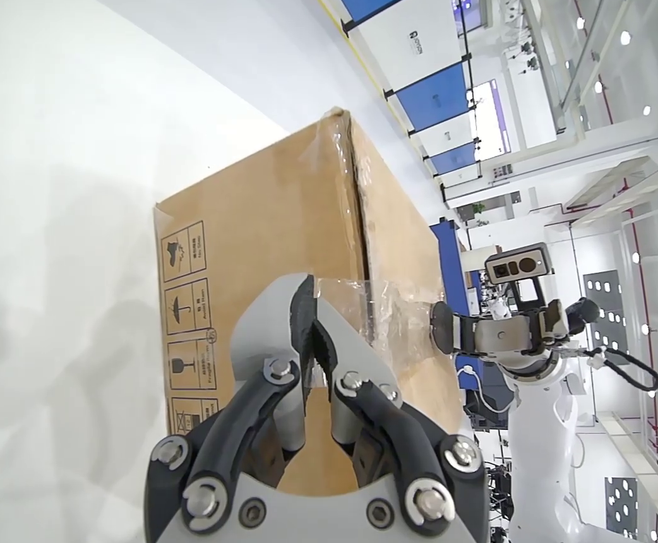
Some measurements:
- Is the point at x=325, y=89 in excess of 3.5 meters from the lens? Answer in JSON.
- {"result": false}
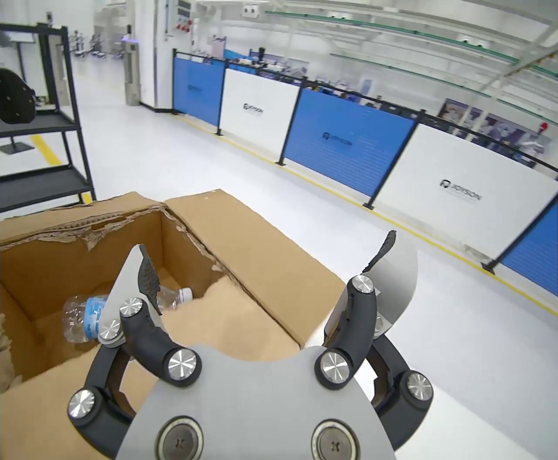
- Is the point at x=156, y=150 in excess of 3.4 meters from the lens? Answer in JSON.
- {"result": false}
